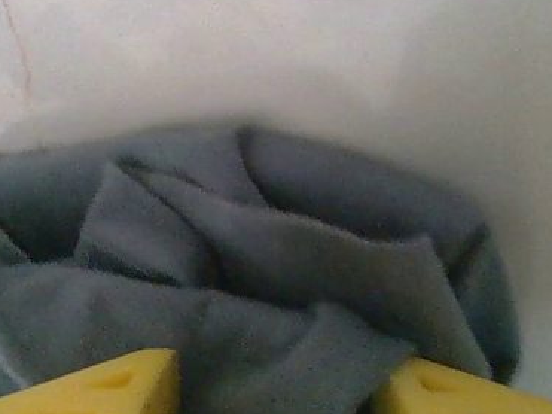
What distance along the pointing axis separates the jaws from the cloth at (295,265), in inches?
0.4 in more.
